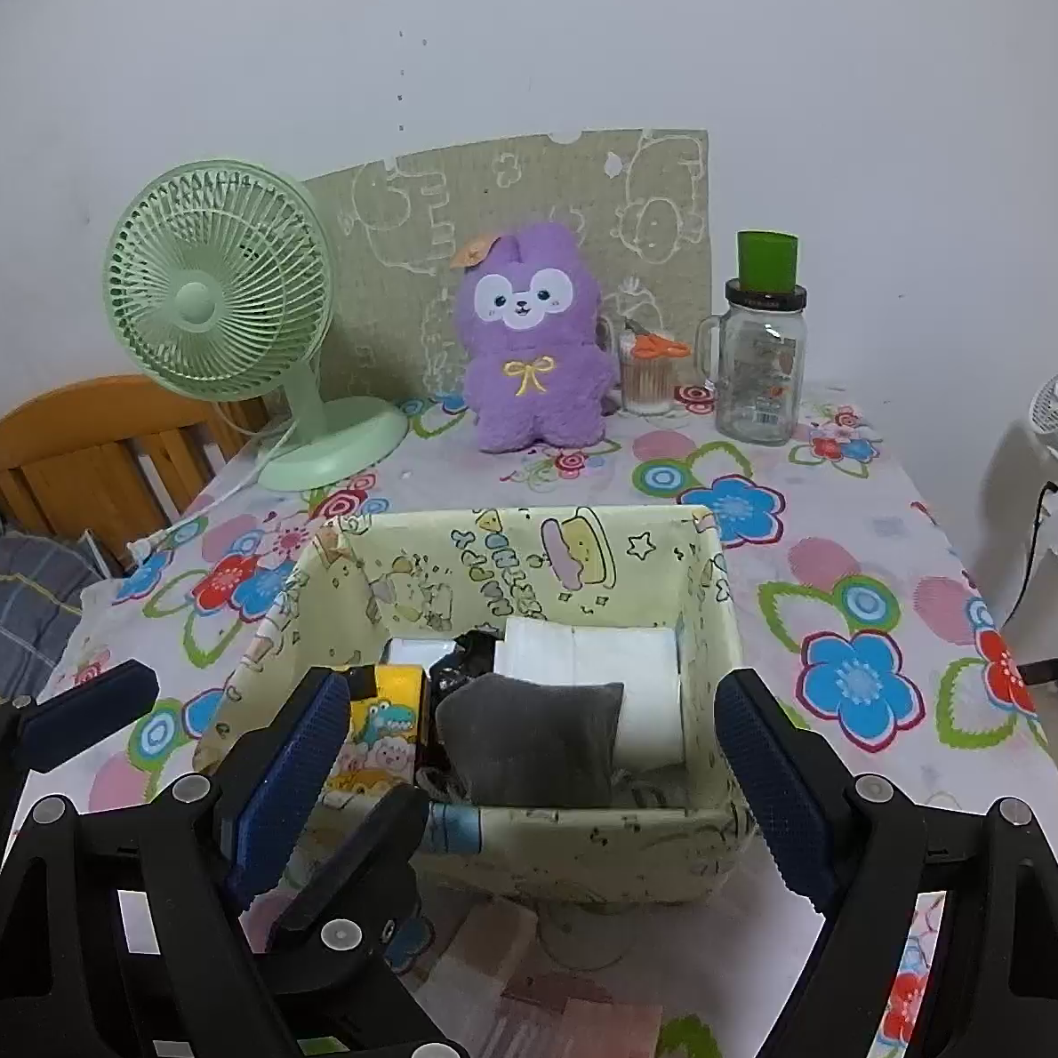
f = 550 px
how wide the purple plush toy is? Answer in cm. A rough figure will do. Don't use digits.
Twelve centimetres.

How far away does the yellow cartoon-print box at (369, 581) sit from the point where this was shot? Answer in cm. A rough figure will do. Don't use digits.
Twenty-nine centimetres.

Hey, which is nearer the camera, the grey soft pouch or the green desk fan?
The grey soft pouch.

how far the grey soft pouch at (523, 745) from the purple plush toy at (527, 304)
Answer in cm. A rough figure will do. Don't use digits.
Thirty-nine centimetres.

